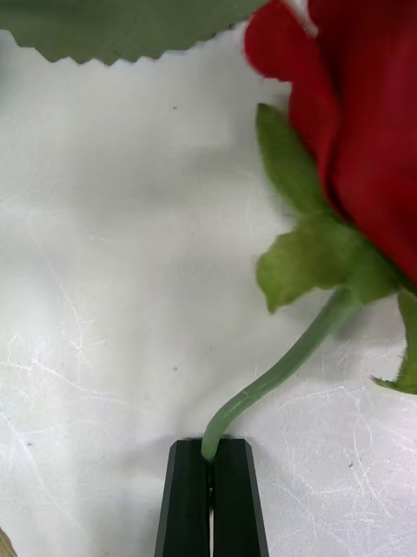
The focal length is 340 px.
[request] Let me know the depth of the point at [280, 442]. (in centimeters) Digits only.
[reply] 9.9
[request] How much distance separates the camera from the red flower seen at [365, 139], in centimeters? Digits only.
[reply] 7.2
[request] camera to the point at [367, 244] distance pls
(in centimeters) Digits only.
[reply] 7.9
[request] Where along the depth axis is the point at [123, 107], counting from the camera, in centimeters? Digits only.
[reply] 8.6
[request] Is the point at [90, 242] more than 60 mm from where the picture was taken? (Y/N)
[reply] Y
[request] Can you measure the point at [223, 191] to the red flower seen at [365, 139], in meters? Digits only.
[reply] 0.034
